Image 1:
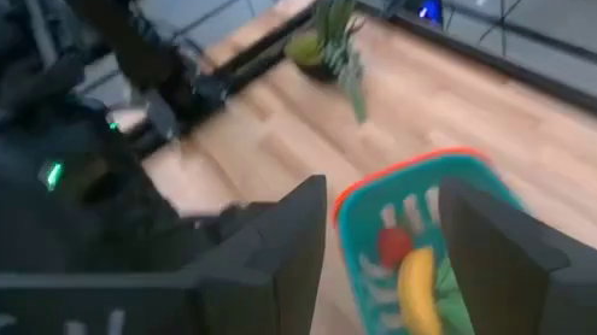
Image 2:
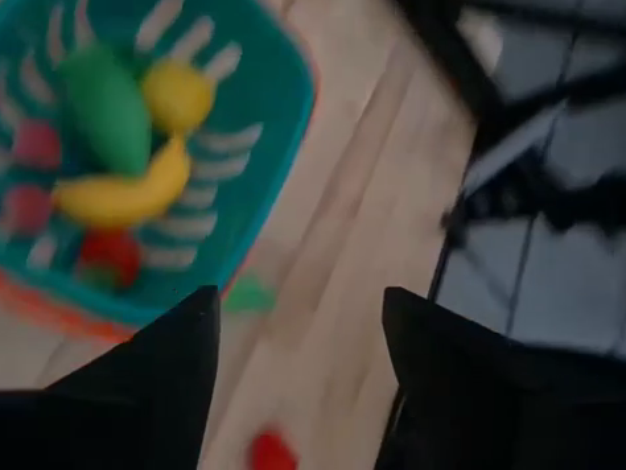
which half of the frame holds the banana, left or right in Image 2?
left
